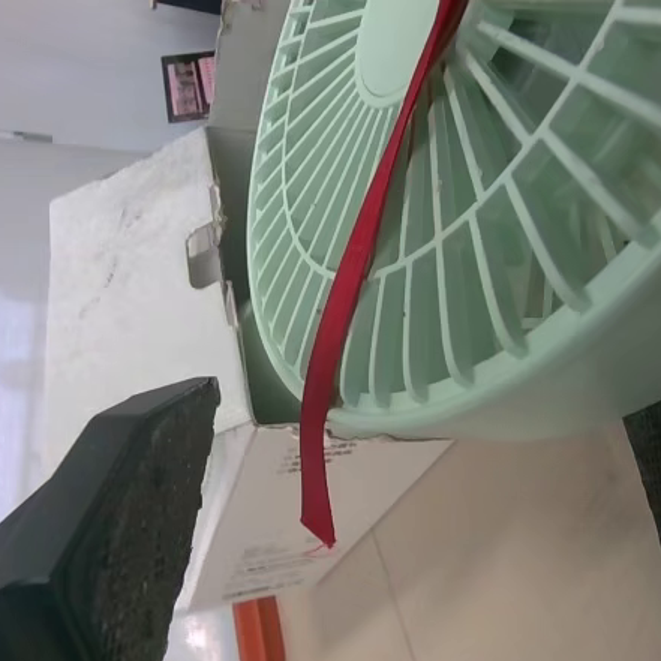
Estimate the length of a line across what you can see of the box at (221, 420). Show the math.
Physical size ~ 23.8 cm
Edge pixels: (71, 193), (323, 573)
Size in pixels = sqrt((323 - 71)**2 + (573 - 193)**2) = 456 px
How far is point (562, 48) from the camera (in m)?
0.077
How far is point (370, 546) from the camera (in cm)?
29.2
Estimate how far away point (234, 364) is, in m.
0.188
